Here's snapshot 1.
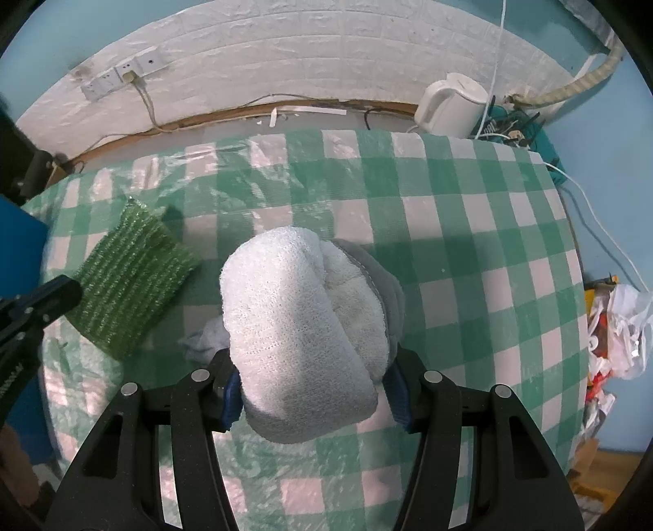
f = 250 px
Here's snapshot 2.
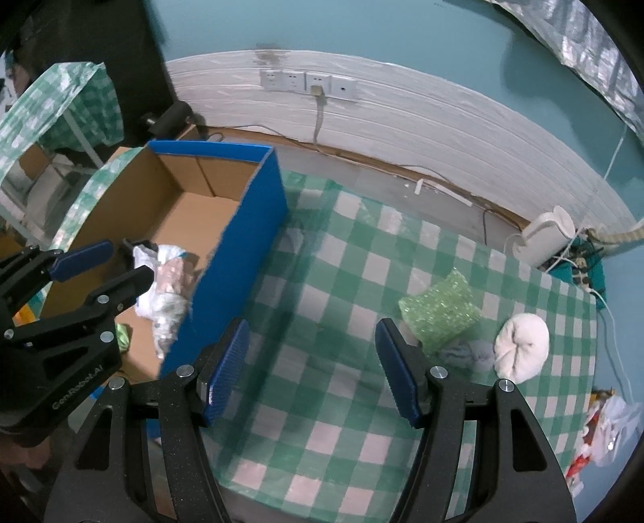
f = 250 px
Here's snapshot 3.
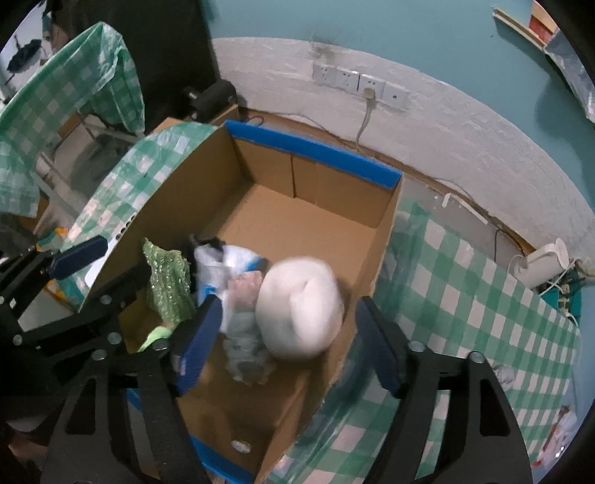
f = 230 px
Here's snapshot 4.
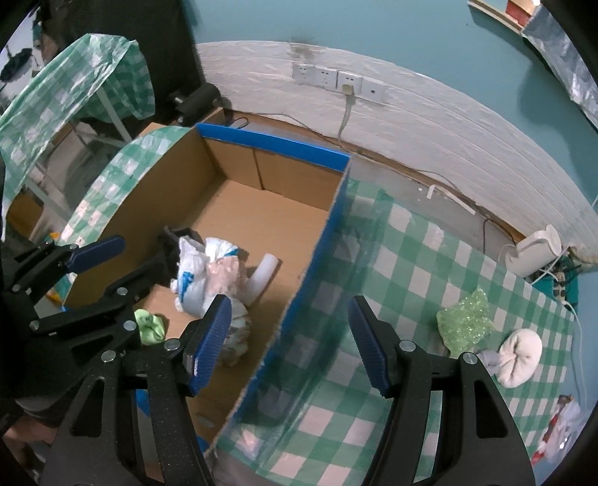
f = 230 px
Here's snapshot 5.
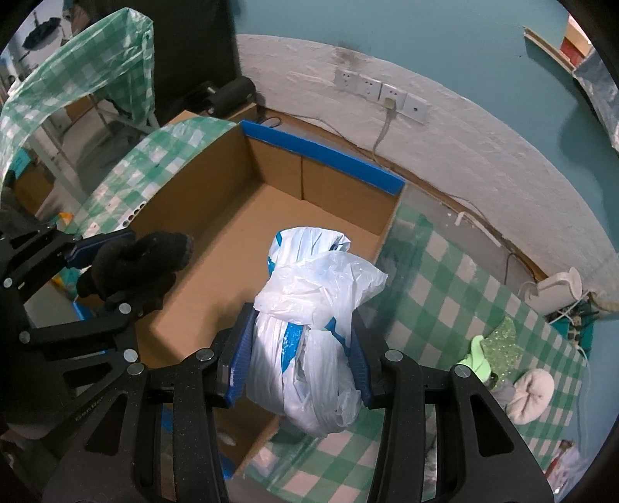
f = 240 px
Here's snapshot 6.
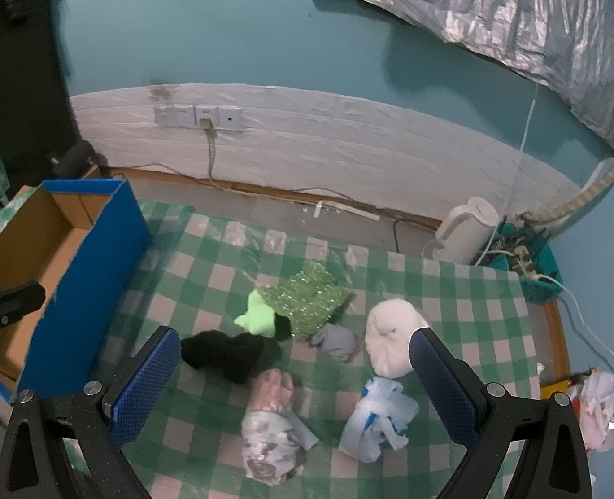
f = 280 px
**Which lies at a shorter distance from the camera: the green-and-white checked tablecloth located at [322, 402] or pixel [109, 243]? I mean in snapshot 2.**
pixel [109, 243]

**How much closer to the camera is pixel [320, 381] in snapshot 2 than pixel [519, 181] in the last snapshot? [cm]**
49.1

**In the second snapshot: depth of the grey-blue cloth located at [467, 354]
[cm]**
23.2

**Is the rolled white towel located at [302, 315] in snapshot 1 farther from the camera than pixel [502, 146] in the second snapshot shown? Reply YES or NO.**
NO

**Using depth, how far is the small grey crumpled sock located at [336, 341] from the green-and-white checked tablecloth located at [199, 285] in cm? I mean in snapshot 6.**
18.4

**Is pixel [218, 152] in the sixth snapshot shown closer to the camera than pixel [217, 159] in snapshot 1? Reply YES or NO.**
NO

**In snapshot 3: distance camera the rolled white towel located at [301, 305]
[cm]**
17.3

